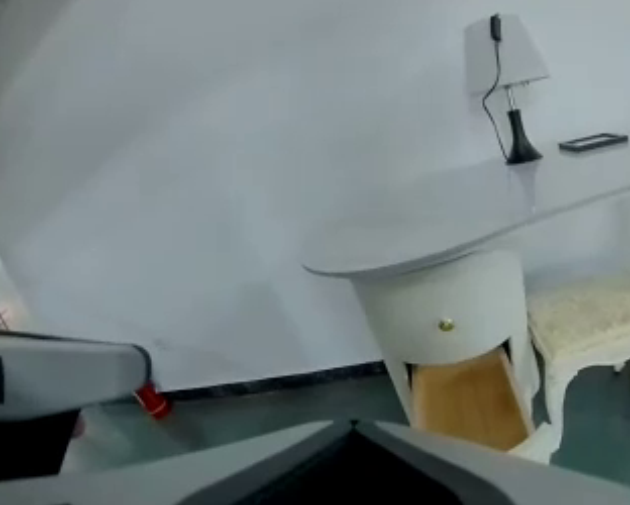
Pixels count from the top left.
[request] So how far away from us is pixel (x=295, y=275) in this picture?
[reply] 117.7 cm
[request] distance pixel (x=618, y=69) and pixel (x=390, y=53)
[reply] 73.2 cm
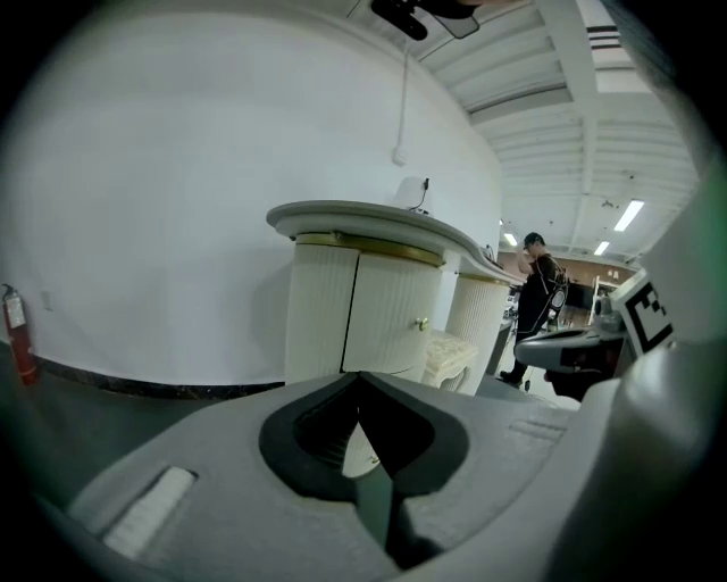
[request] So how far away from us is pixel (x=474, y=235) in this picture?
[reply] 145.3 cm
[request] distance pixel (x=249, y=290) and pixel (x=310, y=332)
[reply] 44.5 cm
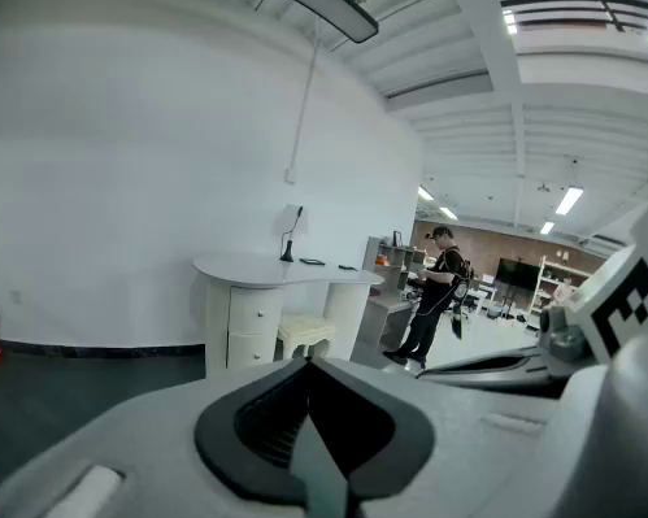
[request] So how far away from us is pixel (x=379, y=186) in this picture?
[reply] 197.6 cm
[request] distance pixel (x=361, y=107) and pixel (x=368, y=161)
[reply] 54.1 cm
